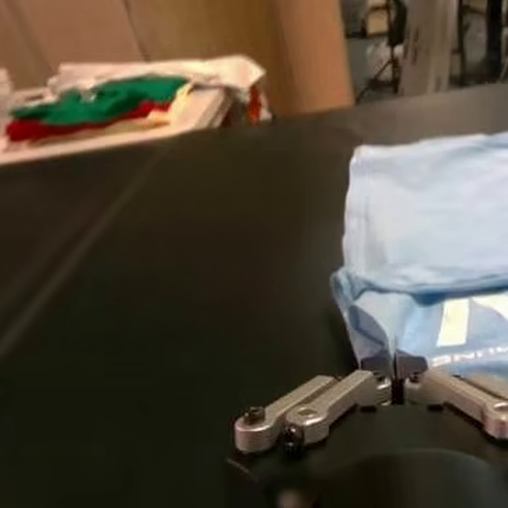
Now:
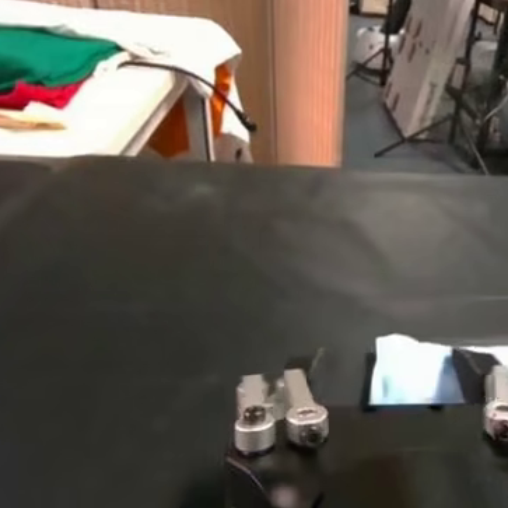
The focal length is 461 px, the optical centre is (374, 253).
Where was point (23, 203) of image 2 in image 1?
[163, 153]
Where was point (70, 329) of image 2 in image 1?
[206, 184]
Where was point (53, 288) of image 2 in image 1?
[193, 175]
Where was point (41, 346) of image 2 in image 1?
[195, 190]
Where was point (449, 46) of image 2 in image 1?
[446, 40]
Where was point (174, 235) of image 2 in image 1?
[245, 149]
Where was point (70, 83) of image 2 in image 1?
[166, 101]
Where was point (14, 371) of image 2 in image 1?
[187, 198]
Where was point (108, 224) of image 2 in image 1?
[210, 152]
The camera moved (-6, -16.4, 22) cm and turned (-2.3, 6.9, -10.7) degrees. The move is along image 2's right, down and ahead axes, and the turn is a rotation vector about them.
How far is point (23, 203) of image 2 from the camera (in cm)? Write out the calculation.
In image 1: (163, 153)
Lens distortion: small
Without the rotation = (163, 153) rotated by (2.3, -6.9, 10.7) degrees = (115, 81)
Disparity in y = 81 - 203 = -122 px
Pixels from centre = 81 - 253 = -172 px
Depth = (focal length × move down - pixels from centre × move ahead) / disparity = (461 × (-16.4) - (-172) × 22) / (-122) = (-7560.4 - (-3784)) / (-122) = -3776.4 / (-122) = 31.0 cm
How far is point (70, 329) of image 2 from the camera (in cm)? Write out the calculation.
In image 1: (206, 184)
Lens distortion: small
Without the rotation = (206, 184) rotated by (2.3, -6.9, 10.7) degrees = (157, 124)
Disparity in y = 124 - 329 = -205 px
Pixels from centre = 124 - 253 = -129 px
Depth = (focal length × move down - pixels from centre × move ahead) / disparity = (461 × (-16.4) - (-129) × 22) / (-205) = (-7560.4 - (-2838)) / (-205) = -4722.4 / (-205) = 23.0 cm
